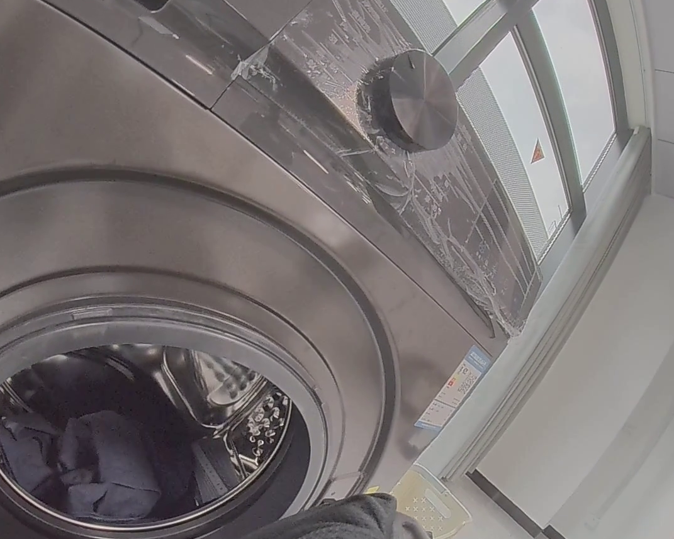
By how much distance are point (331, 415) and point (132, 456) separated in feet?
0.977

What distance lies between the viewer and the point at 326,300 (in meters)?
0.219

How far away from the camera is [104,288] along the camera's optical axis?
15.2 cm

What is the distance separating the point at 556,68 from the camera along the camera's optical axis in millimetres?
1322

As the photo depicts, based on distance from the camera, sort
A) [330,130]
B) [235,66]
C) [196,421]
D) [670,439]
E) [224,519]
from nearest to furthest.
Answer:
[235,66] < [330,130] < [224,519] < [196,421] < [670,439]

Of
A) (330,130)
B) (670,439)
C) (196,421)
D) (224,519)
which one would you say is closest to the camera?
(330,130)

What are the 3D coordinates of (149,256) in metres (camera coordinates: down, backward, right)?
(-0.010, -0.160, -0.096)

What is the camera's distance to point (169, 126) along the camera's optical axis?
0.139 meters

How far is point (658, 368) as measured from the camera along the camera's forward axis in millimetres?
1520

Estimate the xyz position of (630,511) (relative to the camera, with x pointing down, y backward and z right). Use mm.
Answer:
(1523, -1254, 1972)

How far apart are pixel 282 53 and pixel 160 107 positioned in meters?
0.058

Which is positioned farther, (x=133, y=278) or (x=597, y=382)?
(x=597, y=382)

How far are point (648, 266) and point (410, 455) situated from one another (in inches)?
105.92

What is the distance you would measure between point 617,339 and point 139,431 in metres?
2.650

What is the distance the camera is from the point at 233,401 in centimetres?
55.4

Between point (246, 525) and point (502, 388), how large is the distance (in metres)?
1.739

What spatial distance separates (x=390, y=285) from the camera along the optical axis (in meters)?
0.231

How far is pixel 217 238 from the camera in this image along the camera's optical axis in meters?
0.174

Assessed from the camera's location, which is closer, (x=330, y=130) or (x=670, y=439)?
(x=330, y=130)

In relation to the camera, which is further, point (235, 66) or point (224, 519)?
point (224, 519)

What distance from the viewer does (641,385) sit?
1.542 metres

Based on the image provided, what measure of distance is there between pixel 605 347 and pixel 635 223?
3.556ft

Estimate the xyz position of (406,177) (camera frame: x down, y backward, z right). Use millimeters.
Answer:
(-57, -199, 41)
